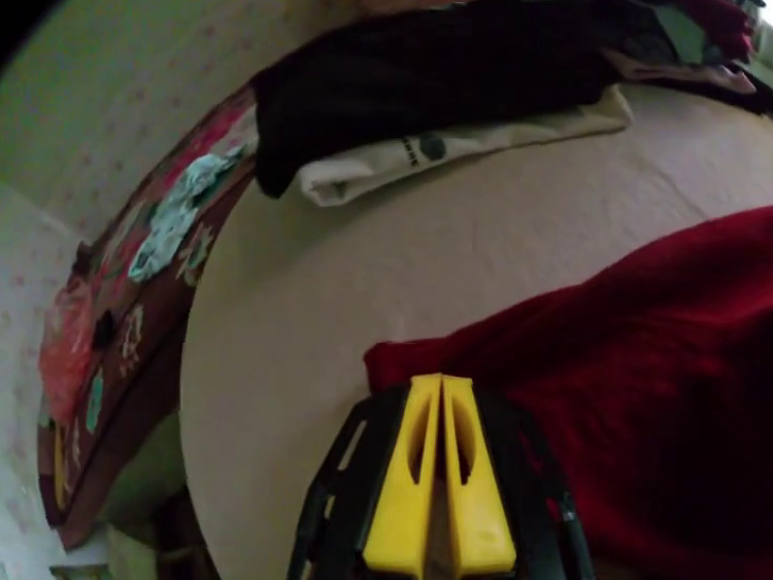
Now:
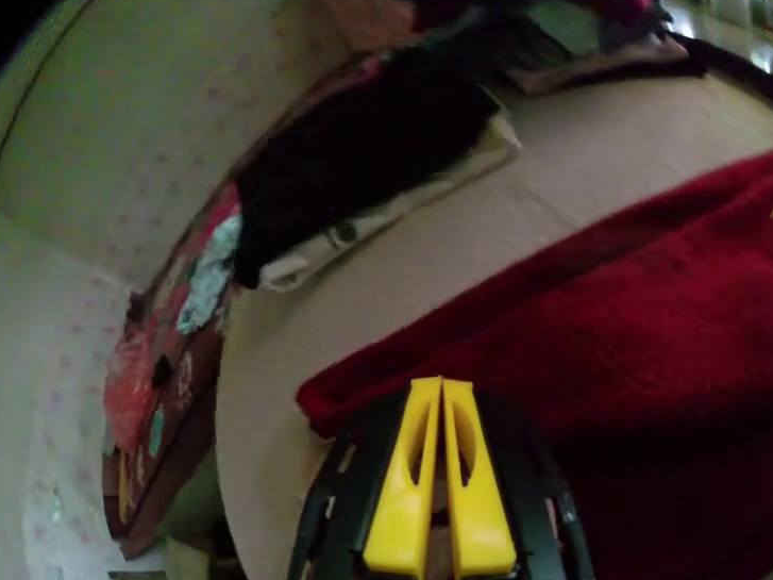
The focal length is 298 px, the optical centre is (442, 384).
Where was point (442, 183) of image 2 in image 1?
[551, 128]
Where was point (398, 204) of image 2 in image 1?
[498, 134]
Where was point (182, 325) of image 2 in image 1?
[135, 271]
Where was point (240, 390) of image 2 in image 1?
[225, 346]
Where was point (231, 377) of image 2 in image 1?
[208, 329]
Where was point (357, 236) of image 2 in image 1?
[445, 155]
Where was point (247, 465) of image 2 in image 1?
[237, 459]
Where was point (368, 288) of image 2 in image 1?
[459, 221]
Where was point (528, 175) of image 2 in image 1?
[643, 150]
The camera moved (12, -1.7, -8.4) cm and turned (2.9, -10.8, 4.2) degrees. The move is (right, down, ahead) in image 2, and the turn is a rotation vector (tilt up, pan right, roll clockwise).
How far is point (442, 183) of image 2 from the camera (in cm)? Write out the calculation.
Same point in image 1: (551, 128)
Lens distortion: too large to triangulate
Depth by eye ≈ 27.8 cm
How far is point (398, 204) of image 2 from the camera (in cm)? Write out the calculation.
Same point in image 1: (498, 134)
Lens distortion: too large to triangulate
Depth by eye ≈ 29.0 cm
